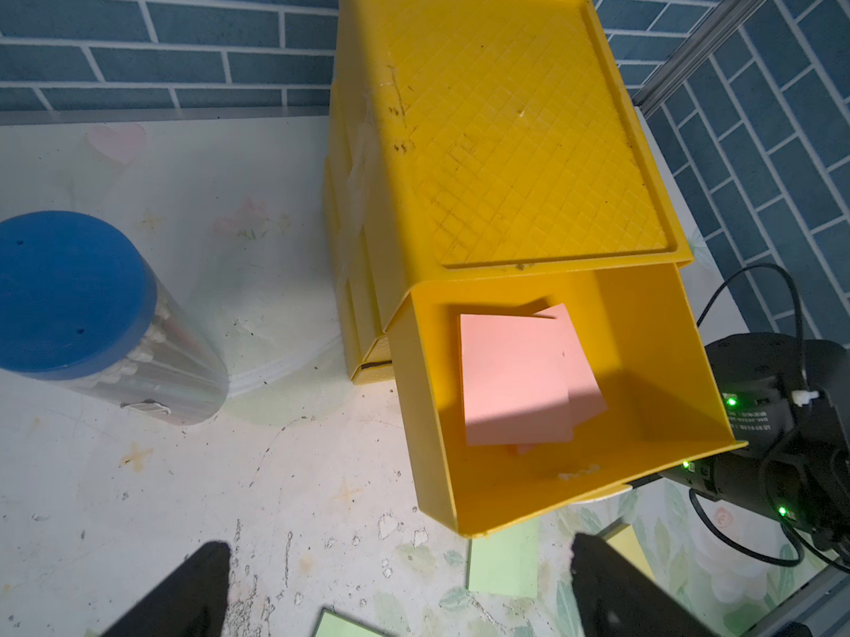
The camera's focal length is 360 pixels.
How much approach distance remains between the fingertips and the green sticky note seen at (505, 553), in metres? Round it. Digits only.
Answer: 0.17
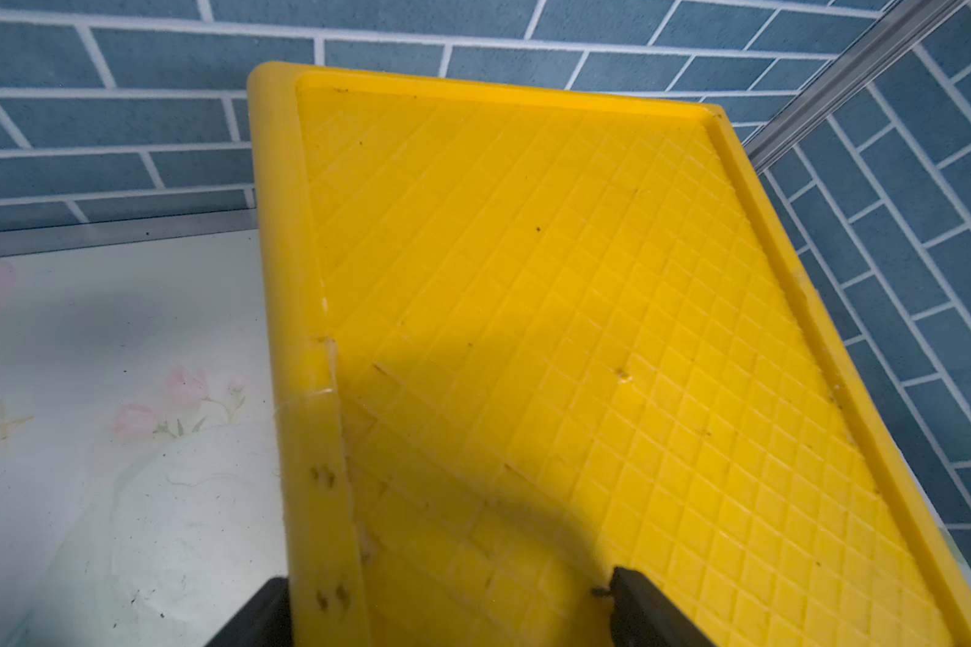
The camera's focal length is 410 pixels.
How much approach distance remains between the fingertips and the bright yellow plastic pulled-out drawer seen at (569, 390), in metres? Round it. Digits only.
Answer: 0.03
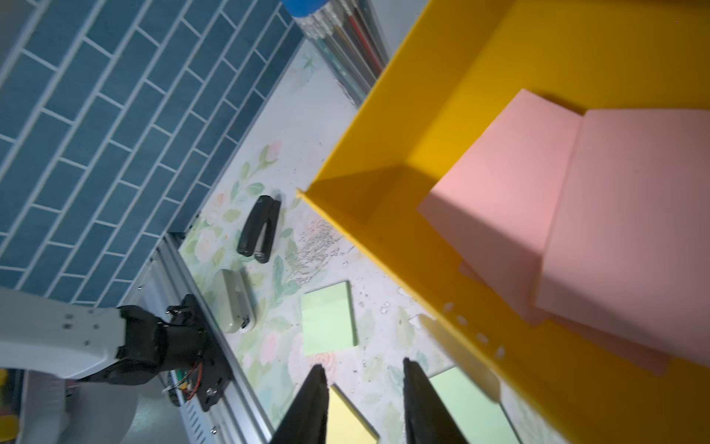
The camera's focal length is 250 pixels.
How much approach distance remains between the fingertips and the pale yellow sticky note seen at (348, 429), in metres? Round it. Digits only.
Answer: 0.10
